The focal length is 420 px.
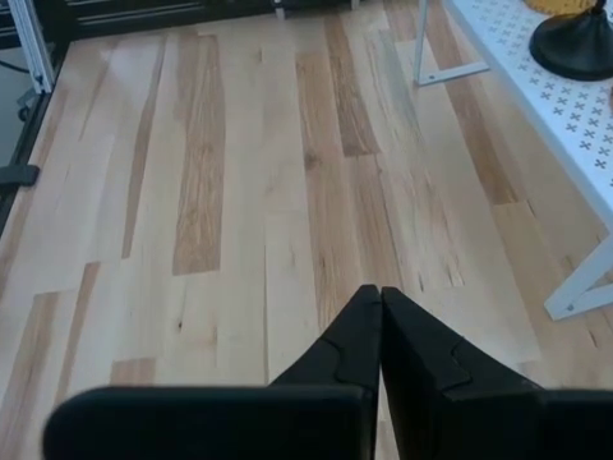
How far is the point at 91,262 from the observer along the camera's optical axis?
0.421 meters

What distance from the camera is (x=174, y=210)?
0.441 metres

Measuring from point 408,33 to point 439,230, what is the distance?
0.307 metres

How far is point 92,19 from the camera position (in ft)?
2.034

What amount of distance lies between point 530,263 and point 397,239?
0.120 metres

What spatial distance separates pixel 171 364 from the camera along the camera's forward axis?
1.165ft

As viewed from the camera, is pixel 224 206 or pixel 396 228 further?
pixel 224 206

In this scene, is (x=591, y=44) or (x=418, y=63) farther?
(x=418, y=63)

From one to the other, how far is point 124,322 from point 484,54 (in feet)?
1.243

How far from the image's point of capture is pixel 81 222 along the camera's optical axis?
1.472 feet

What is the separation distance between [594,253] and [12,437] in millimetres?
450

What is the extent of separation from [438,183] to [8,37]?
25.22 inches

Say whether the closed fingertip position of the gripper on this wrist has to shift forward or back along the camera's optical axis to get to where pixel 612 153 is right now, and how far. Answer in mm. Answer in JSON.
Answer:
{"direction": "forward", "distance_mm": 132}

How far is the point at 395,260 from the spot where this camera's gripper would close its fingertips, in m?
0.275

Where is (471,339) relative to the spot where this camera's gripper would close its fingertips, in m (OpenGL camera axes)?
(0.116, -0.070, -0.220)

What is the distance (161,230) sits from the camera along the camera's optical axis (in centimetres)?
42.9

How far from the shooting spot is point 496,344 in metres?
0.323

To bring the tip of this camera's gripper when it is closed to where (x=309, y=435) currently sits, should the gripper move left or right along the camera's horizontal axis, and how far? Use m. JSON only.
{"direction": "left", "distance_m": 0.019}

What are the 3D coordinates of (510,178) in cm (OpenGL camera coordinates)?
(20.6, 5.2, -40.3)

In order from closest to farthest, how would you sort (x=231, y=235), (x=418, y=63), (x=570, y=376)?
(x=570, y=376) < (x=231, y=235) < (x=418, y=63)

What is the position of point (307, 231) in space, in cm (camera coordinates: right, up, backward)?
(0.2, -0.2, -40.4)

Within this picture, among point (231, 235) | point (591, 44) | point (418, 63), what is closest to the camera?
point (591, 44)

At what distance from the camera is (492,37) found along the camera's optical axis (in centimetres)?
31.0

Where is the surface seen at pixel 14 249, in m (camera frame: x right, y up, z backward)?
(-0.294, -0.020, -0.442)

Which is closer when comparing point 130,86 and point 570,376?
point 570,376

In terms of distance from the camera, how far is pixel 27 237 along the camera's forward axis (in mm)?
448

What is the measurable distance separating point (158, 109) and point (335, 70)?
0.224 m
